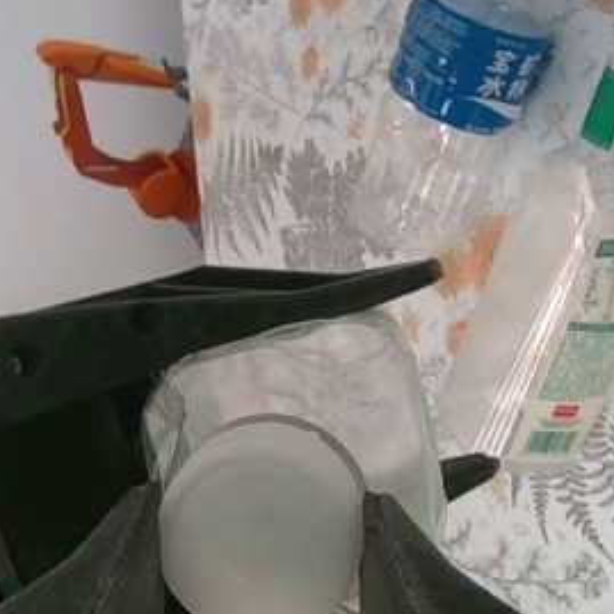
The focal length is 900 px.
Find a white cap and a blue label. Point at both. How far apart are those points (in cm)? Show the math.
White cap: pixel (261, 507), depth ≈ 13.9 cm
Blue label: pixel (469, 74), depth ≈ 39.0 cm
Offset in the image plane ≈ 17.8 cm
Depth offset = 39.0 − 13.9 = 25.1 cm
Total distance = √(offset in the image plane² + depth offset²) = √(17.8² + 25.1²) = 30.8 cm
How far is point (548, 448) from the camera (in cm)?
40.2
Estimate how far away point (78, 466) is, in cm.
20.9
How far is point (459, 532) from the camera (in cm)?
53.1
